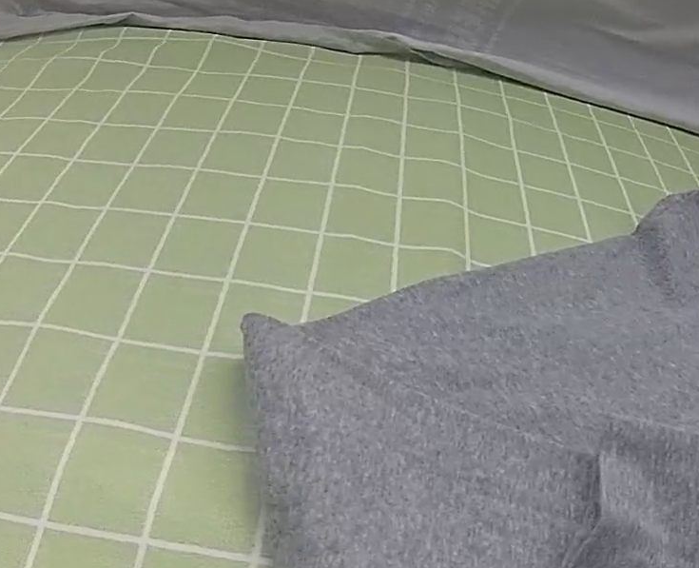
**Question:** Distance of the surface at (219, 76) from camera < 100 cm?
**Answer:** Yes.

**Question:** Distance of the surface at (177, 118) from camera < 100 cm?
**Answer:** Yes.

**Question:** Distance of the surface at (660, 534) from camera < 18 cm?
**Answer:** No.

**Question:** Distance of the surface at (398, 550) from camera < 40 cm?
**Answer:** Yes.

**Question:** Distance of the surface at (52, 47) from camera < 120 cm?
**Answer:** Yes.

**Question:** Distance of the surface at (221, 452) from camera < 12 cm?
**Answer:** No.

